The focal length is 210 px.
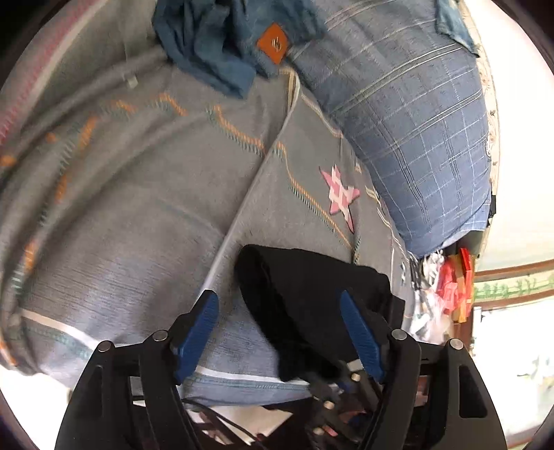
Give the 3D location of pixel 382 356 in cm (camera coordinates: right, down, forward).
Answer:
(3.8, 4.6, 6.1)

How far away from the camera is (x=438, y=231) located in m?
0.807

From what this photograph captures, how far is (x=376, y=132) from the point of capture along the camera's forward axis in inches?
20.87

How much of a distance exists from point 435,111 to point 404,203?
14.82 inches

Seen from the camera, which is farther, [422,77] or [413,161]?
[413,161]

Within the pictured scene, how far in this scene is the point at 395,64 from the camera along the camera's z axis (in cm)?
36.2

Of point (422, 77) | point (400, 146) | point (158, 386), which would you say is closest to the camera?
point (158, 386)

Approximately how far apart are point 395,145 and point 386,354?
66.4 centimetres

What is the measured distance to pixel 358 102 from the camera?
0.470 m

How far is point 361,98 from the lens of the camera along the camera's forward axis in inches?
18.10

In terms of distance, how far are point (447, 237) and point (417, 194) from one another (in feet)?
1.370

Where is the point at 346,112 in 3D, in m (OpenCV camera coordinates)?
(0.192, -0.323, 0.500)

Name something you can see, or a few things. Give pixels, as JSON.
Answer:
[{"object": "bed", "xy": [121, 207]}, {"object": "single orange leather label", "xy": [273, 43]}]

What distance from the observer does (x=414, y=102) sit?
0.432m

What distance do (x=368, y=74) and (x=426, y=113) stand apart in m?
0.218

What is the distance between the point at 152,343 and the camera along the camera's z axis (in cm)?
6.1

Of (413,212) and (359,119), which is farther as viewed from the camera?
(413,212)

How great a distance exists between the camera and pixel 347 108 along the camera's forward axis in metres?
0.489
